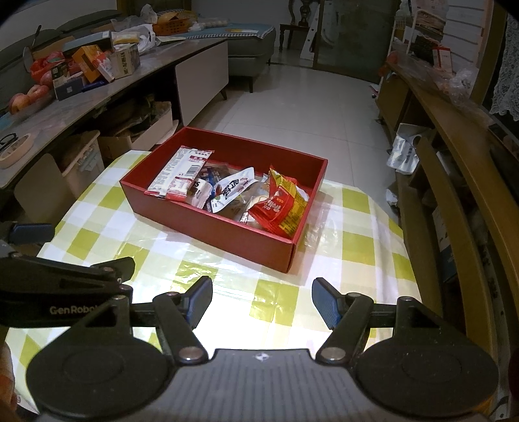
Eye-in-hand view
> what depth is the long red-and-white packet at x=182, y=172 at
32.4 cm
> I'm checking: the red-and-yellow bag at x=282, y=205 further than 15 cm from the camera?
Yes
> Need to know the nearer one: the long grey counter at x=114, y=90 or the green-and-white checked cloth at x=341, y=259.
The green-and-white checked cloth
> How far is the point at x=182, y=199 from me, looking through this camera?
29.5 cm
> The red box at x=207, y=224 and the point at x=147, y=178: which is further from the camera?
The point at x=147, y=178
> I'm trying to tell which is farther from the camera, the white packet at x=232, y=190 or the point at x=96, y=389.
The white packet at x=232, y=190
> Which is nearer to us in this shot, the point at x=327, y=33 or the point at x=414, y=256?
The point at x=414, y=256
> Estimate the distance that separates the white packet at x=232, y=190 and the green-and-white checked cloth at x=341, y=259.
18.2 cm
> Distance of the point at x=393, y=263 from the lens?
35.4 cm
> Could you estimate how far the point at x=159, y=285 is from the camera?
29.7 cm
